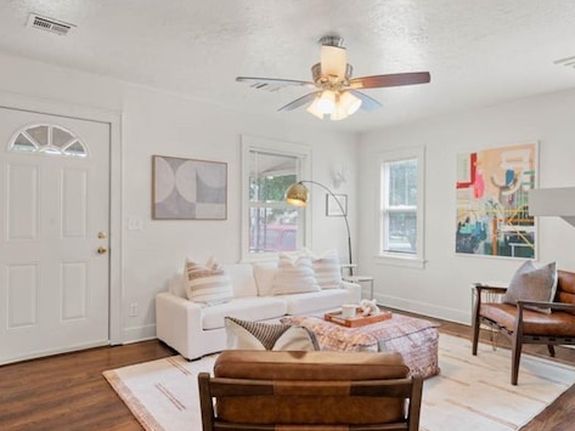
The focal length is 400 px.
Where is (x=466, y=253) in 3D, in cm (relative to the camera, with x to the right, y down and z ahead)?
(210, 44, 453)

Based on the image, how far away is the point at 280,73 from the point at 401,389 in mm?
3008

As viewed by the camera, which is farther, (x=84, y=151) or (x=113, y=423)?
(x=84, y=151)

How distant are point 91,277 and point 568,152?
472 cm

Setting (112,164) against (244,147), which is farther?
(244,147)

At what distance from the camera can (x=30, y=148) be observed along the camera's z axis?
142 inches

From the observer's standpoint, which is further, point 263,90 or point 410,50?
point 263,90

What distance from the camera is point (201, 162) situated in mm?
4505

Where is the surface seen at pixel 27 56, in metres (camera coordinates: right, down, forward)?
(-2.11, -1.30, 3.48)

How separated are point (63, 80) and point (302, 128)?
2.72 meters

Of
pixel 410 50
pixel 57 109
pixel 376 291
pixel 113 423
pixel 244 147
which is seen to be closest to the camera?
pixel 113 423

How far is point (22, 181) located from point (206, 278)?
172cm

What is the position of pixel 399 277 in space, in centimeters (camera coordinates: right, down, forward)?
(153, 85, 534)

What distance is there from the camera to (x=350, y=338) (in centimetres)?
273

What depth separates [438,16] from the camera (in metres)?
2.45

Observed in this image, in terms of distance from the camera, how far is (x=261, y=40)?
293 cm

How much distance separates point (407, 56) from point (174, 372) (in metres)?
3.10

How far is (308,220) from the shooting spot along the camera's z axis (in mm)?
5405

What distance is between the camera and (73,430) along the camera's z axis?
8.00ft

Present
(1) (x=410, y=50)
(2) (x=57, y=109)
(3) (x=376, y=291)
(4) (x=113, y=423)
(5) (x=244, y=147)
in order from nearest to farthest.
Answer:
1. (4) (x=113, y=423)
2. (1) (x=410, y=50)
3. (2) (x=57, y=109)
4. (5) (x=244, y=147)
5. (3) (x=376, y=291)

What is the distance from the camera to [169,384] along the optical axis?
118 inches

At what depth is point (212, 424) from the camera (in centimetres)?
123

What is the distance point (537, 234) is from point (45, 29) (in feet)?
15.1
